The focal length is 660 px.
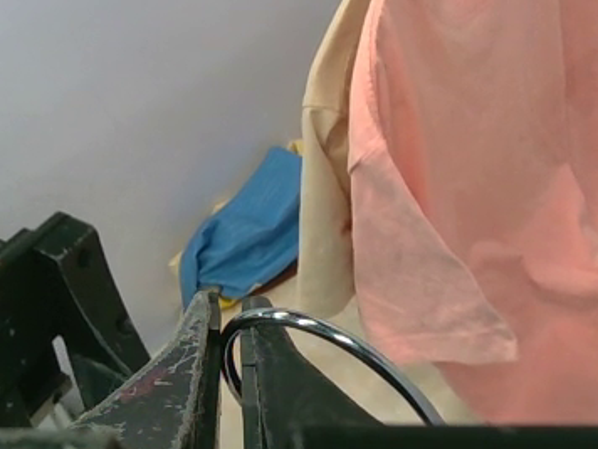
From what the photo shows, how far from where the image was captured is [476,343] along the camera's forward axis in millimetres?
482

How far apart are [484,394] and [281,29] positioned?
572mm

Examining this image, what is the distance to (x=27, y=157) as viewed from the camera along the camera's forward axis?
777 millimetres

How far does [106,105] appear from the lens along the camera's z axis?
820mm

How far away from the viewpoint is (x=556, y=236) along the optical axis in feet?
2.213

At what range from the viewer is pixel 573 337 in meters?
0.653

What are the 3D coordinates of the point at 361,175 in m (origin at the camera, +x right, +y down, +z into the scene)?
(0.043, -0.034, 0.458)

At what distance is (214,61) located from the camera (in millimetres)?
896

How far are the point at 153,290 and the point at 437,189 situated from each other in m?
0.541

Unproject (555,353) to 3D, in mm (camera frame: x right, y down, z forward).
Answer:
(248, 126, 656)

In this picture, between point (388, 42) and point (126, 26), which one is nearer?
point (388, 42)

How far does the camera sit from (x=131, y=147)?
0.859 m

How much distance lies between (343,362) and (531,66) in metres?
0.403

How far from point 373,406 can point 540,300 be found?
0.217m

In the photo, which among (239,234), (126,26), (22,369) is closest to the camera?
(22,369)

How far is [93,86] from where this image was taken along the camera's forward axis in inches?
31.55

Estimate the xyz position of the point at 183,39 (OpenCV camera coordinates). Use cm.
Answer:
(-15.3, -24.4, 85.9)

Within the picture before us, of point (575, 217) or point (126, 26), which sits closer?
point (575, 217)

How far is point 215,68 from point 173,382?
2.784ft

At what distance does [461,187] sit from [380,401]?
28.9 centimetres

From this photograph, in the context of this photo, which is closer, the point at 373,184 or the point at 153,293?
the point at 373,184

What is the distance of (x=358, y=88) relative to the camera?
0.437 metres

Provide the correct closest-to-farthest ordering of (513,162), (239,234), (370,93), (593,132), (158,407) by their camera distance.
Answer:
(158,407), (370,93), (513,162), (593,132), (239,234)
